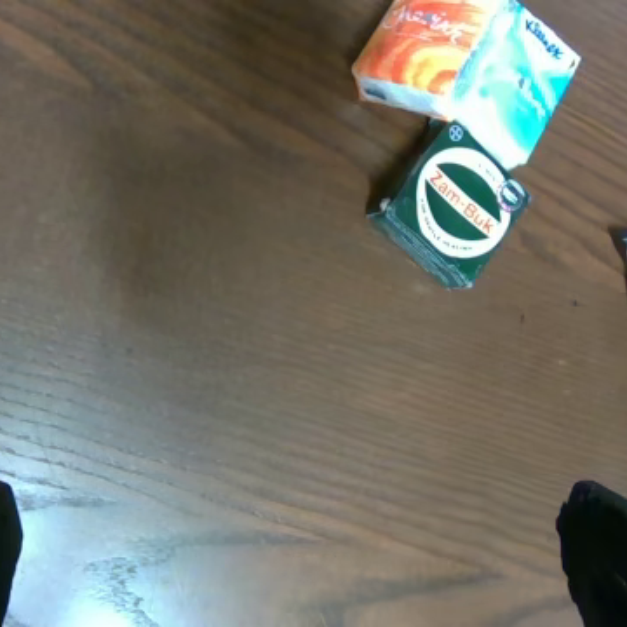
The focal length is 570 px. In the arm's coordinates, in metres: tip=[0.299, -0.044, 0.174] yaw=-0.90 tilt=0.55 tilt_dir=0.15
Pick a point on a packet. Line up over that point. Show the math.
Packet: pixel (448, 215)
Going straight down, the gripper lands at: (169, 391)
Offset right in the image ≈ 0.134 m
Offset up in the image ≈ 0.088 m
Image right, in the arm's axes = (cos(yaw), sin(yaw)) = (cos(-0.90), sin(-0.90)) = (0.622, -0.783)
Image up, in the arm's axes = (-sin(yaw), cos(yaw)) = (0.783, 0.622)
Move = offset right × image right + offset up × image up = 0.134 × (0.622, -0.783) + 0.088 × (0.783, 0.622) = (0.152, -0.050) m
New position = tip + move = (0.299, -0.044) + (0.152, -0.050) = (0.451, -0.094) m
Distance to move = √(0.152² + (-0.050)²) = 0.160 m
Already lined up (within 0.02 m)? 0.160 ≥ 0.02, so no
